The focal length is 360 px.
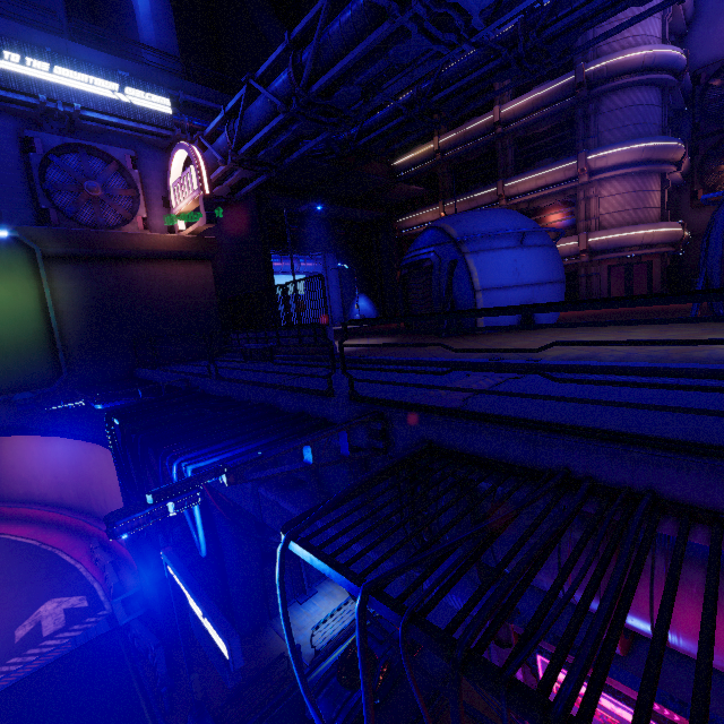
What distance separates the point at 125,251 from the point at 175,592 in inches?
523

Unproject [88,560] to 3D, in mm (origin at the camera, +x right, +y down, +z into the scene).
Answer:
(-18183, 13214, 24094)

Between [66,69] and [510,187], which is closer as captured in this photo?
[66,69]

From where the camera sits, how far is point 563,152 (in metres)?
23.3

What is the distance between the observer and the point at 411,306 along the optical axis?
18.3 m

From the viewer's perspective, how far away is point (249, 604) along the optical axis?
16.8m

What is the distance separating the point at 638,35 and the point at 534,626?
3069 centimetres

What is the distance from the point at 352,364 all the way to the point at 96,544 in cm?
2531

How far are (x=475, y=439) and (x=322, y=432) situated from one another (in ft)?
5.94

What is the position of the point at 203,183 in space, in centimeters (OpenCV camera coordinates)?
(-682, -764, 1552)

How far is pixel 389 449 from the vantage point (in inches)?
200

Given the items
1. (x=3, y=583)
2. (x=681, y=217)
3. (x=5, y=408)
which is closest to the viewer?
(x=5, y=408)

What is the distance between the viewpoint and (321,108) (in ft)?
40.9

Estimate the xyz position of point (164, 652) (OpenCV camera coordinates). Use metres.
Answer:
(-8.54, 12.56, 15.66)

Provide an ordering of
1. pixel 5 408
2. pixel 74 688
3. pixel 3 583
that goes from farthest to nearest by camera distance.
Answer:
pixel 3 583
pixel 74 688
pixel 5 408

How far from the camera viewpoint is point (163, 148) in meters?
18.9

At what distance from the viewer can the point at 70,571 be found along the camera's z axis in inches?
918

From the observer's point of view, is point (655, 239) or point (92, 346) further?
point (655, 239)

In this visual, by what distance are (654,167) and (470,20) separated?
702 inches

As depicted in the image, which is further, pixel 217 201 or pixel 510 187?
pixel 510 187

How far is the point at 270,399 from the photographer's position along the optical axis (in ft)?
24.0

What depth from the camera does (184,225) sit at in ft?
60.6

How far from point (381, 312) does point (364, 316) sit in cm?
255
